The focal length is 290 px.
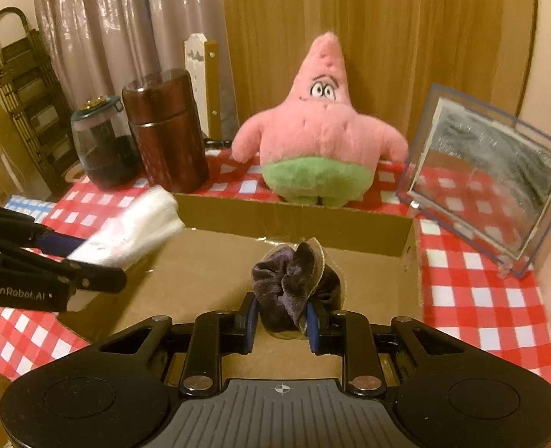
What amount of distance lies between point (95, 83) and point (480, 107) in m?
1.95

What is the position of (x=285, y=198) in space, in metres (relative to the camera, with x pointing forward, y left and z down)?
(0.405, -0.014, -0.036)

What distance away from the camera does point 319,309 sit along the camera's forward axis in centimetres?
11.1

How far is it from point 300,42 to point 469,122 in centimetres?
27.1

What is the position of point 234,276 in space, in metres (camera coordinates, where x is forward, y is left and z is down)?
(0.324, 0.048, 0.060)

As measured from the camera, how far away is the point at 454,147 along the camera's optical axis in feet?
1.00

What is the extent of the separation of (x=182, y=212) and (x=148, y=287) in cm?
11.0

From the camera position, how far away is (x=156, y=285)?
0.32 m

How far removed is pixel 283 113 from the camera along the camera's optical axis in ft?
1.16

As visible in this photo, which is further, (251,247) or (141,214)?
(251,247)

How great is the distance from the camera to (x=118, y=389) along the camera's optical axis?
0.171 ft

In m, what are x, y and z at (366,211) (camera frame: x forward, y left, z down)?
(0.295, -0.097, -0.013)

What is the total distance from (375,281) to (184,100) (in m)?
0.35

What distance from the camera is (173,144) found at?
40.3 cm

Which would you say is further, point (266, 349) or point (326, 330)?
point (266, 349)

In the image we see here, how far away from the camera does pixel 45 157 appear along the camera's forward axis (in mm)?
1536

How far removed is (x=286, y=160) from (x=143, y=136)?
224 mm

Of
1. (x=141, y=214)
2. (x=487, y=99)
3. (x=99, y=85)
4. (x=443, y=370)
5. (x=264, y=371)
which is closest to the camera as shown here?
(x=443, y=370)

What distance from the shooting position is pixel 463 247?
0.32 meters

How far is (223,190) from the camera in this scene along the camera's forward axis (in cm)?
45.4

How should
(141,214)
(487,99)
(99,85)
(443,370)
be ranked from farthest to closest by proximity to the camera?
(99,85) → (487,99) → (141,214) → (443,370)

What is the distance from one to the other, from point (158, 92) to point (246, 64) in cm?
16.1

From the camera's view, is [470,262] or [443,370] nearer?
[443,370]
